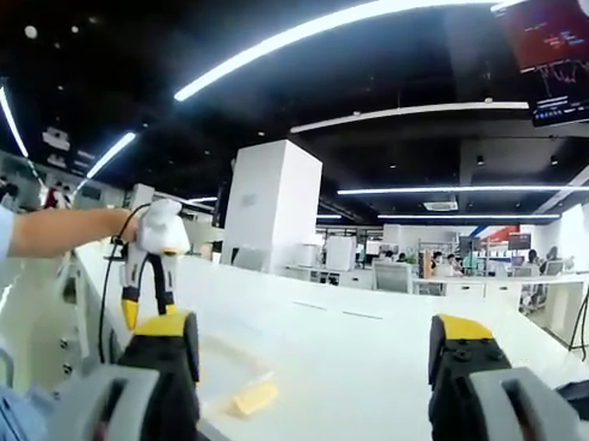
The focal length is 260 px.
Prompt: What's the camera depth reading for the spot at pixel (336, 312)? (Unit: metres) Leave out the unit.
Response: 0.70

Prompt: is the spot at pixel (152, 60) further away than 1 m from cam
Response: Yes.

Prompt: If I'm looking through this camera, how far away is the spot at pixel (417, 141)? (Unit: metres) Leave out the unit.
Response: 3.50

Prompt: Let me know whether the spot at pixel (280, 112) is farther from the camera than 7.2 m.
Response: No.

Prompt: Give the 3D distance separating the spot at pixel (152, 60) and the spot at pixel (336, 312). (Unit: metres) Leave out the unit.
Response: 3.48

